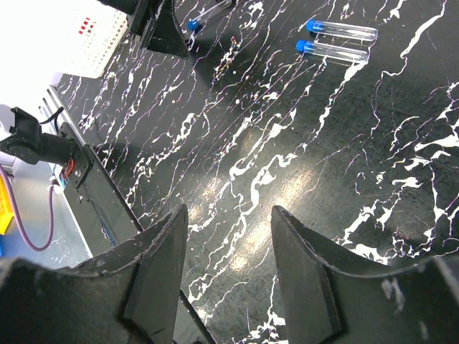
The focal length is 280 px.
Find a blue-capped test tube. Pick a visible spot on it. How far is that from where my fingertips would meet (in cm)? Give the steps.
Where the fingertips would meet: pixel (228, 211), depth ≈ 14.9 cm
Blue-capped test tube: pixel (333, 29), depth ≈ 33.2 cm
Forward = object depth - fingertip depth = 33.2 - 14.9 = 18.3 cm
Right of the fingertips ≈ 12.3 cm
Down from the fingertips ≈ -19.4 cm
Distance = sqrt(forward^2 + right^2 + down^2) = sqrt(18.3^2 + 12.3^2 + (-19.4)^2) = 29.4 cm
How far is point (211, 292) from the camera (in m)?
0.37
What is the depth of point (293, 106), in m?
0.35
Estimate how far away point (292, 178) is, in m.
0.33
